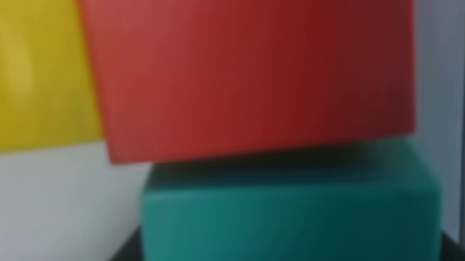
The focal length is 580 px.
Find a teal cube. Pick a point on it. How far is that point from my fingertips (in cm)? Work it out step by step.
Where the fingertips would meet: pixel (269, 231), depth ~ 12.0 cm
Teal cube: pixel (289, 230), depth ~ 8.7 cm
Ahead = object depth - fingertip depth = 8.7 - 12.0 = -3.3 cm
Right of the fingertips ~ 0.2 cm
Down from the fingertips ~ -0.8 cm
Total distance = sqrt(ahead**2 + right**2 + down**2) = sqrt((-3.3)**2 + 0.2**2 + (-0.8)**2) = 3.4 cm
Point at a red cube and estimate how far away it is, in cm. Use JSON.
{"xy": [247, 1], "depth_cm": 7.7}
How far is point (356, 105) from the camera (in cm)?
8.1
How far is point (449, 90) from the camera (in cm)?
11.5
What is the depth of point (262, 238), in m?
0.087
